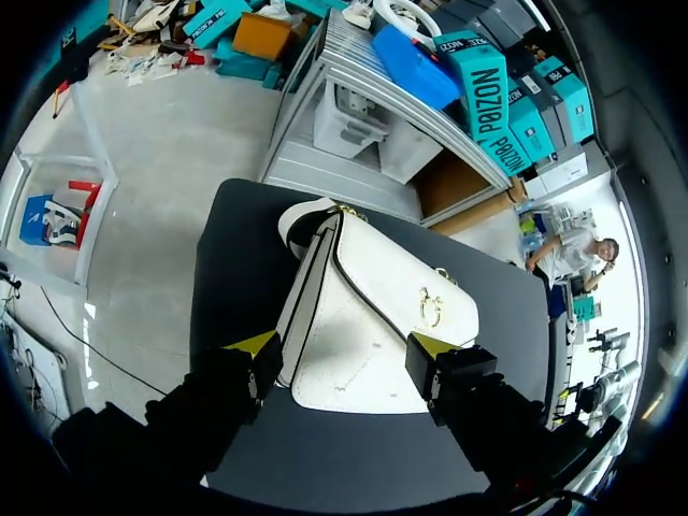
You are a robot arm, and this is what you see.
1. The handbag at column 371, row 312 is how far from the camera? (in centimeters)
14
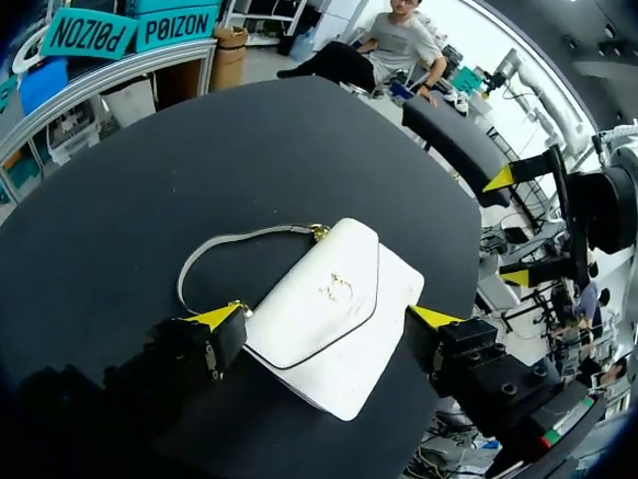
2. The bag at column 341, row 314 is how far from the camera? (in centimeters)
21
